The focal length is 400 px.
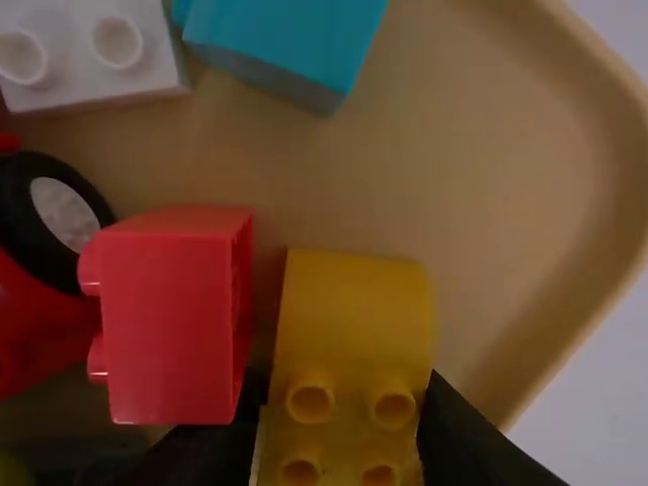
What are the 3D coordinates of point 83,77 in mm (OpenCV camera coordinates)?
(-46, -31, 72)

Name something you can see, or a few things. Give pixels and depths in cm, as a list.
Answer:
- red block (167, 314): 5.9 cm
- yellow block (355, 314): 7.6 cm
- black wheel (28, 237): 6.1 cm

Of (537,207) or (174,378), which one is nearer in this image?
(174,378)

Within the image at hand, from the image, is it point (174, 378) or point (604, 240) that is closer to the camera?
point (174, 378)

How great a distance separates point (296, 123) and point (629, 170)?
0.077 m

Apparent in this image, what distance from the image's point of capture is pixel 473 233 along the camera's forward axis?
0.309 feet

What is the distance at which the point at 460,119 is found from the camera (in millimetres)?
88

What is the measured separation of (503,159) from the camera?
9.0cm

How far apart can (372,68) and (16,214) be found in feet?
0.231

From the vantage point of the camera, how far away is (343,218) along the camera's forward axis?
0.092 meters

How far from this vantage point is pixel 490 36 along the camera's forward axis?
0.276ft

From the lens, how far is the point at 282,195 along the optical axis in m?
0.090

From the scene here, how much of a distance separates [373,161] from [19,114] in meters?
0.072

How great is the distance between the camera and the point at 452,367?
102mm

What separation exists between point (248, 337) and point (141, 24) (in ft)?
0.204

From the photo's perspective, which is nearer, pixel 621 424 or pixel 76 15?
pixel 76 15

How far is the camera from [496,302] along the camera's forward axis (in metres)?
0.098

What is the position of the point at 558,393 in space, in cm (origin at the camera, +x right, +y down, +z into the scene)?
(6.1, 4.0, 10.7)
